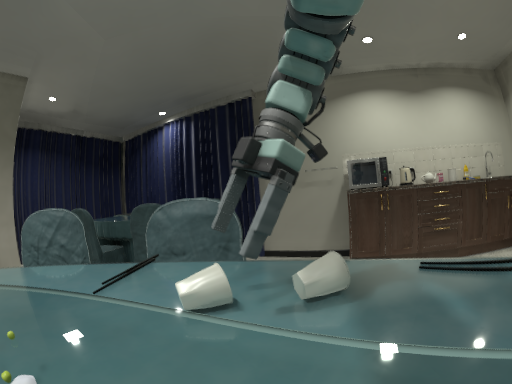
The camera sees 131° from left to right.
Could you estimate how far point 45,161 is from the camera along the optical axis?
9.582 ft

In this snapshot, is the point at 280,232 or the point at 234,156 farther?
the point at 280,232

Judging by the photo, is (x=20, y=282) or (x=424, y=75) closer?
(x=20, y=282)

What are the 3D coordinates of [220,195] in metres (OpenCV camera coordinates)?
(-0.573, 0.056, 3.585)

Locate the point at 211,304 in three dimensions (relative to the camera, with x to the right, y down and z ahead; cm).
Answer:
(-6.3, 15.8, 28.4)

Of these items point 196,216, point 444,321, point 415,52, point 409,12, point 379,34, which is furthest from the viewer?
point 415,52

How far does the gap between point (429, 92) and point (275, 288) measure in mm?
3476

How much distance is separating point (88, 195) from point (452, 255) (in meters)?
6.215

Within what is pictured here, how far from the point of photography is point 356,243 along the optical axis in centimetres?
226.7

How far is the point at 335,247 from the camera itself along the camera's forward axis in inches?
114.58

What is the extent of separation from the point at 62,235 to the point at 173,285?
0.934 meters

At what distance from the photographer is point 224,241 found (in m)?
0.836

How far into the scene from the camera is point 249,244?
271mm

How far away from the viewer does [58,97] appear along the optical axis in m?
2.196

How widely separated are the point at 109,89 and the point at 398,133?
13.352 ft

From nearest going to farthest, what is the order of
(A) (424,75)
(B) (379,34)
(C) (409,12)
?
(C) (409,12), (B) (379,34), (A) (424,75)

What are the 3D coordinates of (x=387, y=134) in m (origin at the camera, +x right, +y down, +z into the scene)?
(1.773, -0.775, 2.596)

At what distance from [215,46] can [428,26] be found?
7.936 ft

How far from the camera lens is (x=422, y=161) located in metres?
2.398

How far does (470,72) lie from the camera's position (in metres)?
1.925

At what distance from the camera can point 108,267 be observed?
49.0cm

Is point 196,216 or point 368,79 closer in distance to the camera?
point 196,216

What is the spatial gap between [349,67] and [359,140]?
1049 millimetres
